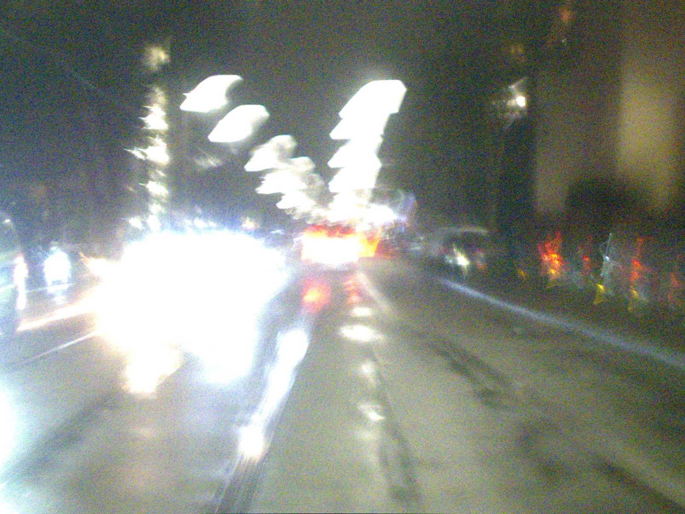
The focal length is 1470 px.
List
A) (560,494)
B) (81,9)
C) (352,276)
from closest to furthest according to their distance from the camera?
(560,494) → (81,9) → (352,276)

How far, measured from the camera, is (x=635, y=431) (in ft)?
36.3

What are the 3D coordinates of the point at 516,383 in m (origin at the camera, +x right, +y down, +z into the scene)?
(1.71, 1.23, 14.39)

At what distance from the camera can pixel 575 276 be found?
38.2 m

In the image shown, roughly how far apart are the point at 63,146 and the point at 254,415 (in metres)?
40.5

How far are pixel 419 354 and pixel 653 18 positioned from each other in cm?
4662

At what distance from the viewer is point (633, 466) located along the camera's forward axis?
9547 millimetres

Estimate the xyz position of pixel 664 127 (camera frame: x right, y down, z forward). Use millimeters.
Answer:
(13335, -5325, 61039)

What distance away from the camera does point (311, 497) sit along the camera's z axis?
8.38 m

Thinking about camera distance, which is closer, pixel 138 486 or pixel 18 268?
pixel 138 486

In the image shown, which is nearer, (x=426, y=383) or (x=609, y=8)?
(x=426, y=383)

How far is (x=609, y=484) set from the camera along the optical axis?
347 inches

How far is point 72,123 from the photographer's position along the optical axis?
5143 cm

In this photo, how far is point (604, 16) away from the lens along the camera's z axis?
75.3 metres

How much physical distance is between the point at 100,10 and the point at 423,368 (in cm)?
3788

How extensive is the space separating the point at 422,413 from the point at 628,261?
64.2 ft

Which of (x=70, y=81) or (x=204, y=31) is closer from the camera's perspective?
(x=70, y=81)

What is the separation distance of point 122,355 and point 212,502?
9274 mm

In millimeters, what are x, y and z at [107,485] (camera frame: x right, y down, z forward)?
(-1373, 1329, 8566)

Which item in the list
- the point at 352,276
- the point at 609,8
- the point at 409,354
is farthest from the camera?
the point at 609,8

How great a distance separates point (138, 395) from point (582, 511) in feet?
20.2

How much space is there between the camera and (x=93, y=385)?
14.0m

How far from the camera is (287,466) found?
9067 millimetres
